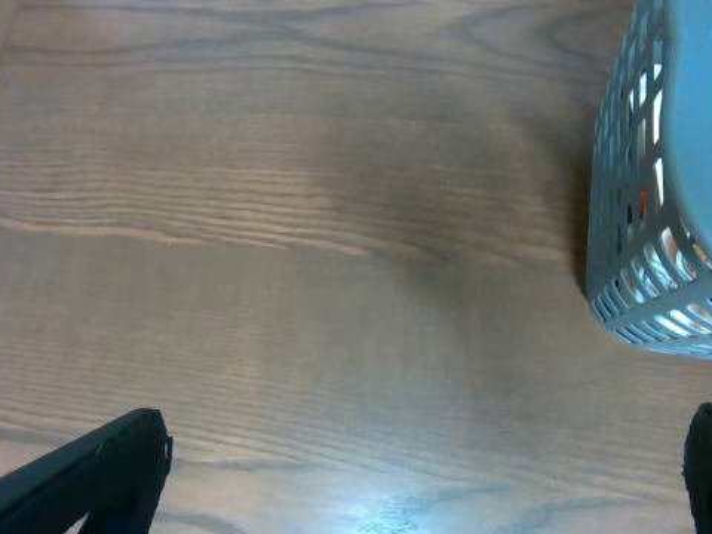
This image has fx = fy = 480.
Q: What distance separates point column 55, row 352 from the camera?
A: 46.0 cm
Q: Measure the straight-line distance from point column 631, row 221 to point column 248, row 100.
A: 39.4 cm
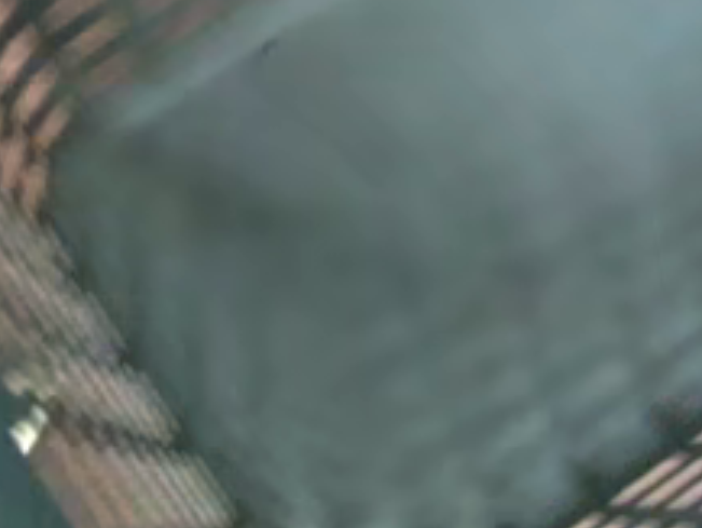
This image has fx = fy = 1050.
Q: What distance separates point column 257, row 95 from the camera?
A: 41.3 cm
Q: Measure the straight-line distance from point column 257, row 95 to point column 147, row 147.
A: 4.7 cm
